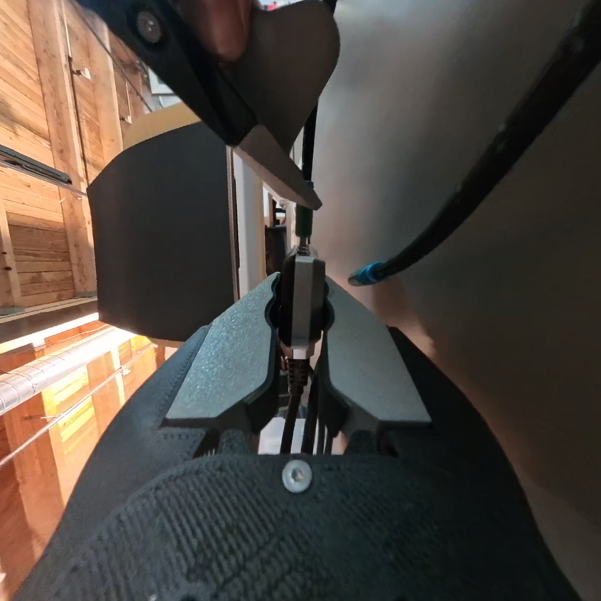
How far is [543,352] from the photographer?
66 millimetres

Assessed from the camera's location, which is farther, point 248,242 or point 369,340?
point 248,242

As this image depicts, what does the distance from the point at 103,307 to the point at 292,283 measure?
23.11 inches

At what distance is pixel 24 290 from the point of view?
2.83 meters

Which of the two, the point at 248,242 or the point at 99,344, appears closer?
the point at 248,242

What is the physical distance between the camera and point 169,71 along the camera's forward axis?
0.242 feet

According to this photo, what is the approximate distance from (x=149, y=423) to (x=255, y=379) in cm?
2.8

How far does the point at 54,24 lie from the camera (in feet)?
10.40

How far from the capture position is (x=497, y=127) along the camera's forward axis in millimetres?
76

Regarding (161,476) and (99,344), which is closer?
(161,476)

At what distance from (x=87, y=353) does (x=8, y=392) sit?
2.675ft

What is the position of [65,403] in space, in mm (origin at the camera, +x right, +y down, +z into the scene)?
(-3104, 1355, 3332)

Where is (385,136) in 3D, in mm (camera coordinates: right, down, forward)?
(47, -91, 140)

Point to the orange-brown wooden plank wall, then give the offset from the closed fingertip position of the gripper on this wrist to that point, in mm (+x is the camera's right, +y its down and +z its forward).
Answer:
[38,201], offset (-3204, -1194, 2937)

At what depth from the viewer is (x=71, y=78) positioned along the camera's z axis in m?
3.59

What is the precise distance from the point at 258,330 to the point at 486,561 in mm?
75

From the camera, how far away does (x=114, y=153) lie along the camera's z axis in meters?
4.50

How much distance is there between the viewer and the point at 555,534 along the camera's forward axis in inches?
2.59
